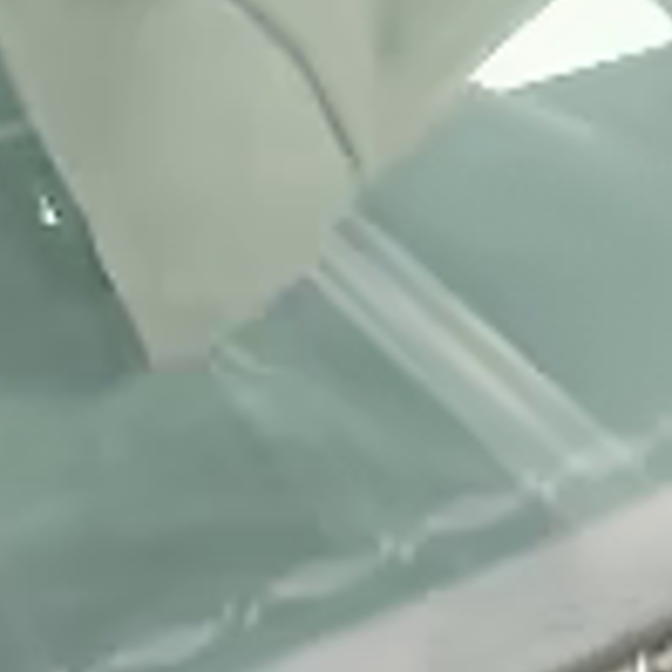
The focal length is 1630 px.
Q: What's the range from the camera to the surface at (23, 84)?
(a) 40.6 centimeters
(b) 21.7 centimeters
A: (b)
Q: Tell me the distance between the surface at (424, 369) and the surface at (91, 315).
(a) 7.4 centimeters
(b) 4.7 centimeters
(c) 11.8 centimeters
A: (a)
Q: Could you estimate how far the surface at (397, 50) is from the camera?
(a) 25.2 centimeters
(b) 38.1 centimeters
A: (a)
